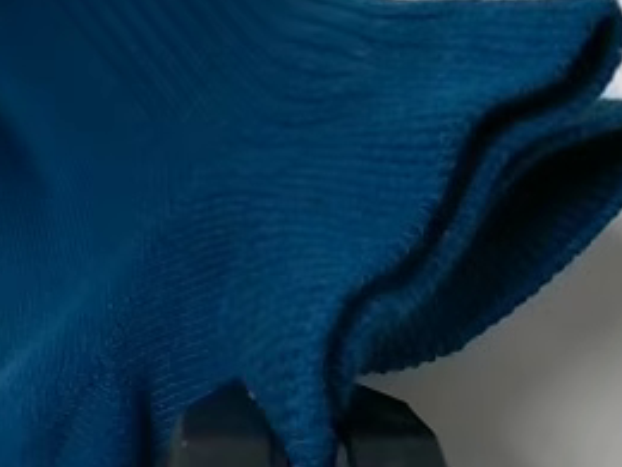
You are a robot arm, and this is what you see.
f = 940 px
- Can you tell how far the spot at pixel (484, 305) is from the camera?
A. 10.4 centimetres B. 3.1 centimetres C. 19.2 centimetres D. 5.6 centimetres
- A
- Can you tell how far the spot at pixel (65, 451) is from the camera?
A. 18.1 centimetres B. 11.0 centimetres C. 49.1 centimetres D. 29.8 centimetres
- B
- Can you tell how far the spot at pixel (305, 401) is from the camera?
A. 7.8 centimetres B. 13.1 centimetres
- A
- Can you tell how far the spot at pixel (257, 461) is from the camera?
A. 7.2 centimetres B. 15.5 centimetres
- A
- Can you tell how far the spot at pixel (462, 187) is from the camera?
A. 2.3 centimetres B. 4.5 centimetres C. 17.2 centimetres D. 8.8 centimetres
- D
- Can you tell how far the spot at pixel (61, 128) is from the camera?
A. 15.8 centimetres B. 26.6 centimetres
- A
